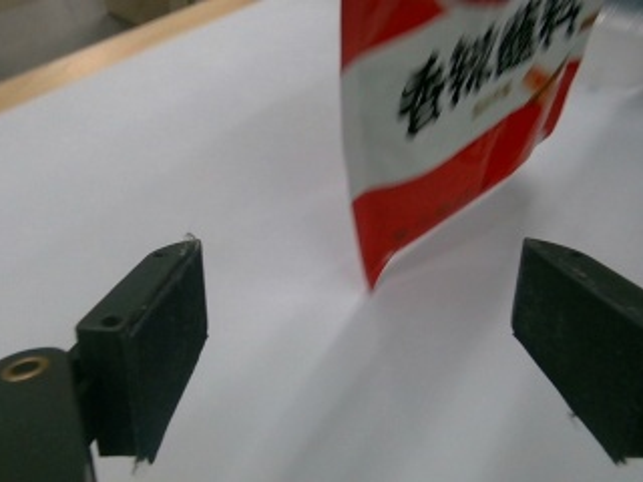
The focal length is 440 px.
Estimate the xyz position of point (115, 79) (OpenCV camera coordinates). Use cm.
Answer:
(-17.4, -13.6, 36.3)

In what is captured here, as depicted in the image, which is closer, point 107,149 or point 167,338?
point 167,338

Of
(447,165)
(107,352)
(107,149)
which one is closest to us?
(107,352)

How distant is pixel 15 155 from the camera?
29.7cm

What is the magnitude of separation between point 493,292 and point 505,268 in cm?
1.9

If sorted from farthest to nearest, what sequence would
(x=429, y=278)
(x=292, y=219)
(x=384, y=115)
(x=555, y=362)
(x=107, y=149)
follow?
1. (x=107, y=149)
2. (x=292, y=219)
3. (x=429, y=278)
4. (x=384, y=115)
5. (x=555, y=362)

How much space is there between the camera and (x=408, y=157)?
17.6 cm

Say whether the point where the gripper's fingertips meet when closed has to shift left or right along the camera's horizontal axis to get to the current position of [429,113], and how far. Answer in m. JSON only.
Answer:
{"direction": "right", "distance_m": 0.034}

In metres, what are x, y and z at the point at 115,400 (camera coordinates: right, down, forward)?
(-0.032, 0.024, 0.066)

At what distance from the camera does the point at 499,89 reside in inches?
7.34

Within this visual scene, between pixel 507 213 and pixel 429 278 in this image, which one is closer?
pixel 429 278

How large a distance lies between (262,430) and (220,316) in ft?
0.200

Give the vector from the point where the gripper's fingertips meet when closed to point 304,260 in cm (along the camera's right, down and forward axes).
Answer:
(-1.7, 0.3, 12.8)

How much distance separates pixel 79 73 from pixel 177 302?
416 millimetres

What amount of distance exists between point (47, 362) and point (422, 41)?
14.0 cm

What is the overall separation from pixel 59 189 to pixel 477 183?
25.3 centimetres

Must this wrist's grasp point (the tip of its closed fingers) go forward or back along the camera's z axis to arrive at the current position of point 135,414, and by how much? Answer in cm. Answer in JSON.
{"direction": "back", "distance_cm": 4.7}

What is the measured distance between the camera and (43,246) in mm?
246

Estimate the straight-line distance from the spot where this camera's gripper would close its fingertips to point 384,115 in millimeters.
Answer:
69

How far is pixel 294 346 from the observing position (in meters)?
0.208

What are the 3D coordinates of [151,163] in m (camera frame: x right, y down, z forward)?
(-0.115, -0.052, 0.293)

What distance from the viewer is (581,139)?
1.033 ft

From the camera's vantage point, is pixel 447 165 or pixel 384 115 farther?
pixel 447 165

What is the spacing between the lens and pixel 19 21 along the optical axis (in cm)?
176.4

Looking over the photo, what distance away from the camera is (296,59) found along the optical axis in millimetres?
388

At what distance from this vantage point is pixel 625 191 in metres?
0.279

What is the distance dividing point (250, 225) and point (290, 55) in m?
0.208
